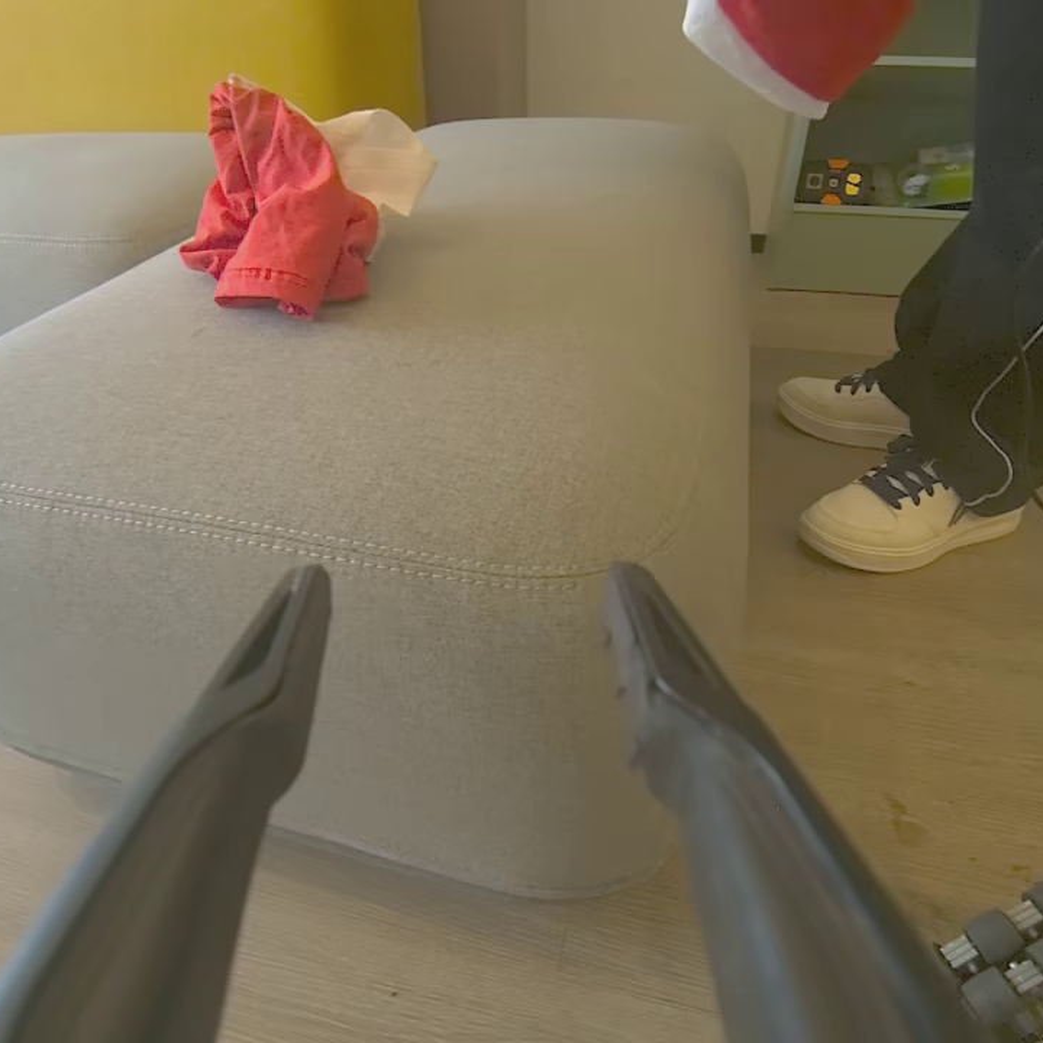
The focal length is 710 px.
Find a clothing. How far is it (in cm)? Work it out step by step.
Location: (283, 241)
Opposite edges: (266, 304), (305, 116)
Size in pixels = √((305 - 266)² + (304 - 116)²) = 192 px
Actual size ≈ 12.4 cm
Depth = focal length · actual size / size in pixels = 710 · 12.4 / 192 = 45.9 cm
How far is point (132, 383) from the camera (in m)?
0.419
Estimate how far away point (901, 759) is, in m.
0.609
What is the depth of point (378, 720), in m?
0.357
